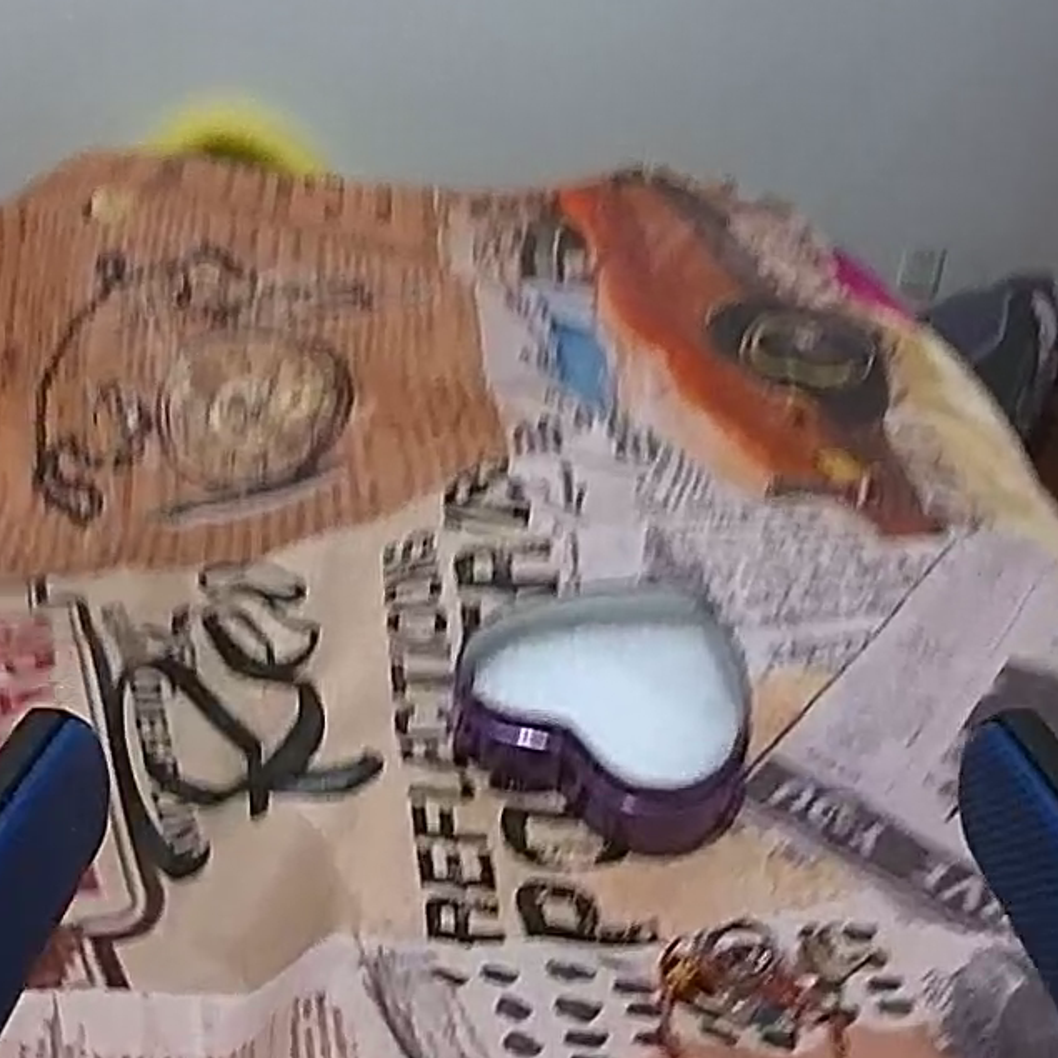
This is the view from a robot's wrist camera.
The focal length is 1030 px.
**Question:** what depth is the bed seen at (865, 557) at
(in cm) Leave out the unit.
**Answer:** 43.8

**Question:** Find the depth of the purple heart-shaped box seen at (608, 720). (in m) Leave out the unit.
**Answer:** 0.328

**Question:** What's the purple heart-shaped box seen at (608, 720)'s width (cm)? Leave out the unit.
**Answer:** 9.6

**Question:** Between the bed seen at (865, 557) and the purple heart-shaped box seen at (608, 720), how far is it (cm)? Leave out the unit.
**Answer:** 17.0

